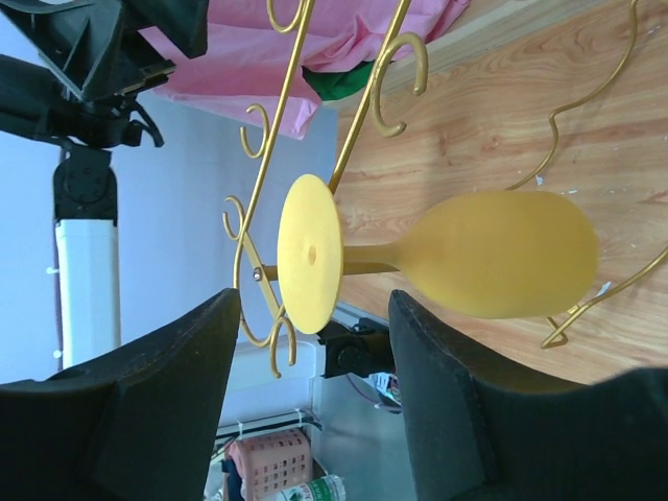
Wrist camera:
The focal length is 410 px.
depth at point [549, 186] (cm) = 43.8
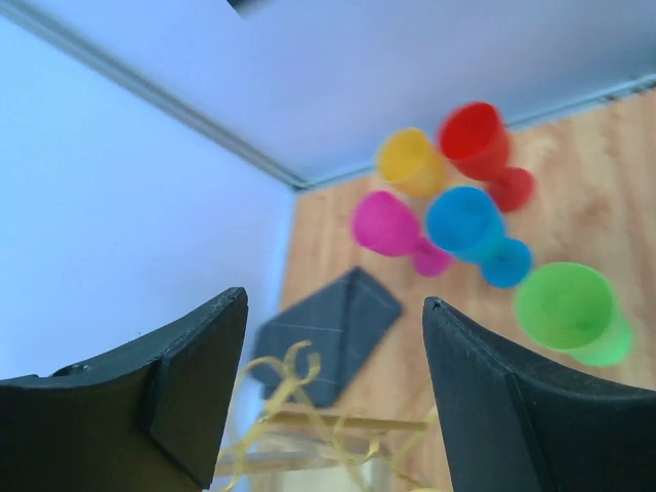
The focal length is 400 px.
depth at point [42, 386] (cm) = 5.3
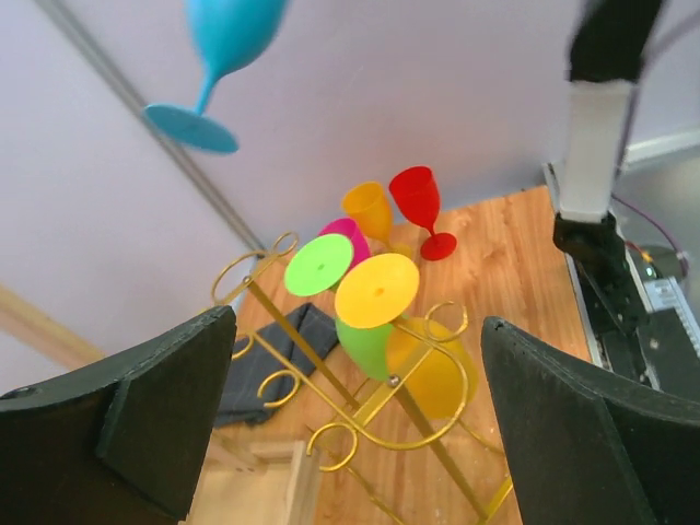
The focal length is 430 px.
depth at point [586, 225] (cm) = 54.7
